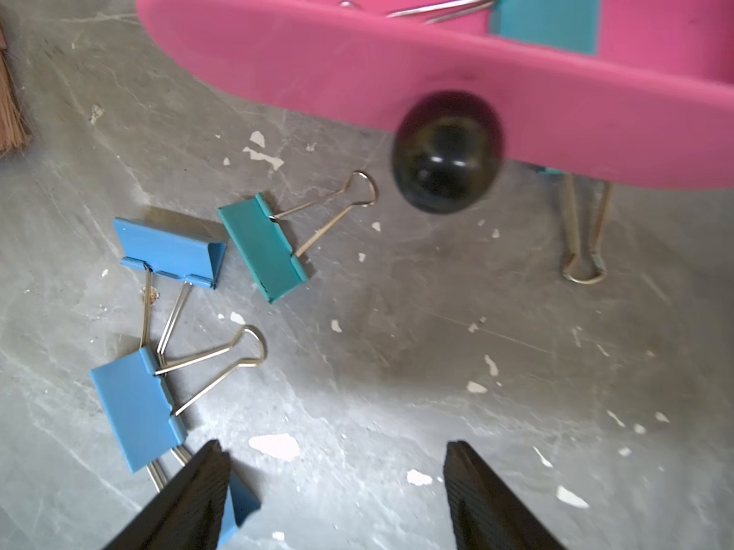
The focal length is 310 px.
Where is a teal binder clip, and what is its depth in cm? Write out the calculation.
Location: (249, 218)
Endpoints: (243, 257), (375, 182)
Span in pixels = sqrt((375 - 243)^2 + (257 - 182)^2) = 152 px
True span: about 8.1 cm
Depth = focal length * true span / span in pixels = 310 * 8.1 / 152 = 16.5 cm
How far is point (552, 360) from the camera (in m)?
0.167
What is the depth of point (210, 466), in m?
0.083
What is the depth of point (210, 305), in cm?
17.5
